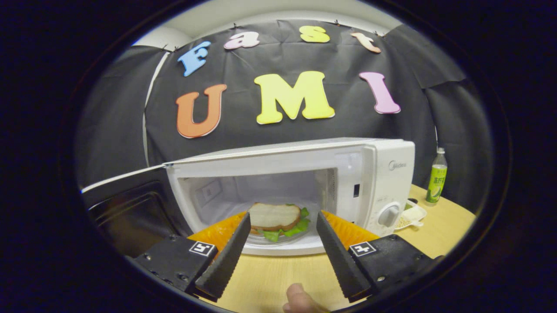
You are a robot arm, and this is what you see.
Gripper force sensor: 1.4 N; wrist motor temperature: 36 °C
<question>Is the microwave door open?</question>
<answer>Yes, it's open.</answer>
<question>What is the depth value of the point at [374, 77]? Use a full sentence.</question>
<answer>From where the picture was taken, the point at [374, 77] is about 49.6 cm away.</answer>
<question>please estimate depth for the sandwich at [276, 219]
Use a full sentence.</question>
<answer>Looking through the camera, the sandwich at [276, 219] is about 28.8 cm away.</answer>
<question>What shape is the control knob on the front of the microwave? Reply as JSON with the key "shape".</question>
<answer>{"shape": "round"}</answer>
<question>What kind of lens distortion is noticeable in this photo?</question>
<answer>Wide-angle fisheye distortion</answer>
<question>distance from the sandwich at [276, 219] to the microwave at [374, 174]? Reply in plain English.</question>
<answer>Straight-line distance, the sandwich at [276, 219] to the microwave at [374, 174]: 23.4 cm.</answer>
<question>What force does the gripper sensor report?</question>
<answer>The gripper force sensor reports 1.4 N.</answer>
